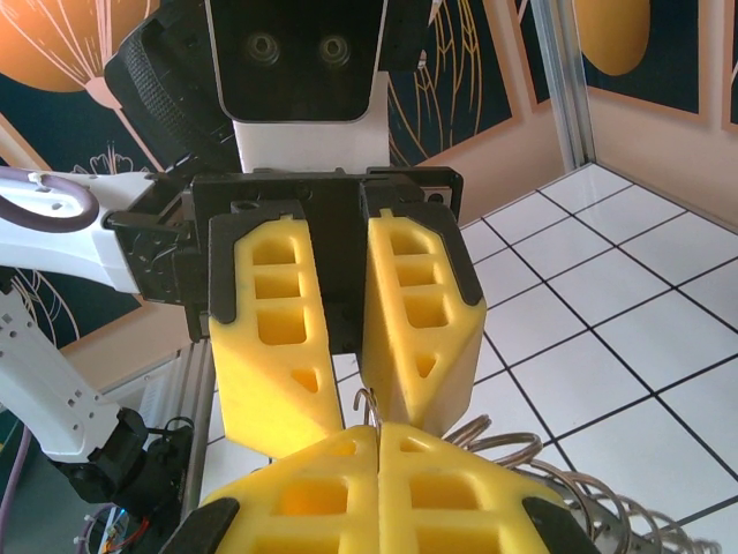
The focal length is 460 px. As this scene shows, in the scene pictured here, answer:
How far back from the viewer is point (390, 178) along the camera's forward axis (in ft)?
0.50

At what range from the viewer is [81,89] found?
0.60m

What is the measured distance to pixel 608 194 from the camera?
2.156 feet

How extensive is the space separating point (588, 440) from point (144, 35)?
441mm

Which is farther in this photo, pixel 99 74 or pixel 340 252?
pixel 99 74

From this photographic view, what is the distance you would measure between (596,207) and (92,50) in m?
0.71

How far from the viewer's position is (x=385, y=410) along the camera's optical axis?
4.67 inches

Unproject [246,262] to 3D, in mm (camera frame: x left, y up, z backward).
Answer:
(31, 5, -114)

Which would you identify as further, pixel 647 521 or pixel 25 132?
pixel 25 132

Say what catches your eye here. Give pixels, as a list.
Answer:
- thin metal keyring [370,404]

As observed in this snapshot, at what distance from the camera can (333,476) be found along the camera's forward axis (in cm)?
7.0

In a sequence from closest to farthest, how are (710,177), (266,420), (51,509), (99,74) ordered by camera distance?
(266,420) → (710,177) → (99,74) → (51,509)

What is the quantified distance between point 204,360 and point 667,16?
31.13 inches

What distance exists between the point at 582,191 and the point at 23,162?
2.668 feet

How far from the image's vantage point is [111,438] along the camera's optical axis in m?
0.50

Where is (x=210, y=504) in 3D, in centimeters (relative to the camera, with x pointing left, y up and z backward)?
(2.2, -3.1, -6.2)

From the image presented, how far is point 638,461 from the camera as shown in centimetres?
38.0

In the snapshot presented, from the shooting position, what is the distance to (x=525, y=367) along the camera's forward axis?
49.7cm
